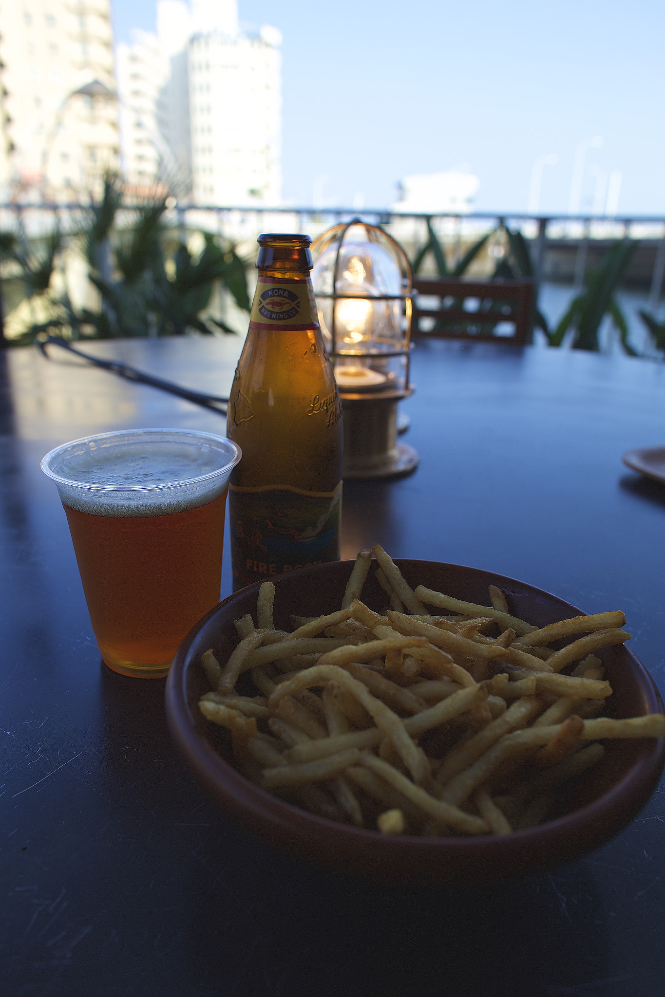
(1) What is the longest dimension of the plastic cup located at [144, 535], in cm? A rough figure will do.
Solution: 11 cm
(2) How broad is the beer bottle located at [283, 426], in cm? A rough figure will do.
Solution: 6 cm
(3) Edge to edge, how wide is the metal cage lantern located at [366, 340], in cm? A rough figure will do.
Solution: 7 cm
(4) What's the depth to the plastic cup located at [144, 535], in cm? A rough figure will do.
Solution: 37 cm
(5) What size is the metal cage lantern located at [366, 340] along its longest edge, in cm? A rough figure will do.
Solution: 23 cm
